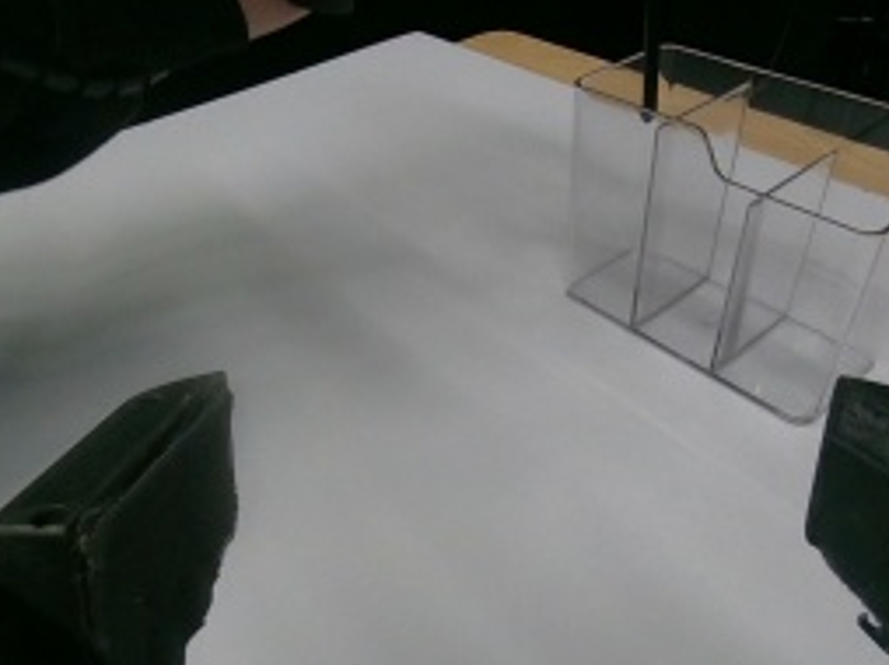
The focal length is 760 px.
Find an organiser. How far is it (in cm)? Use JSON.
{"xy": [789, 271], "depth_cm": 26.1}
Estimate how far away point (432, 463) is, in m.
0.290
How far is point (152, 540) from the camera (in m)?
0.072
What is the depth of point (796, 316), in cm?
26.8
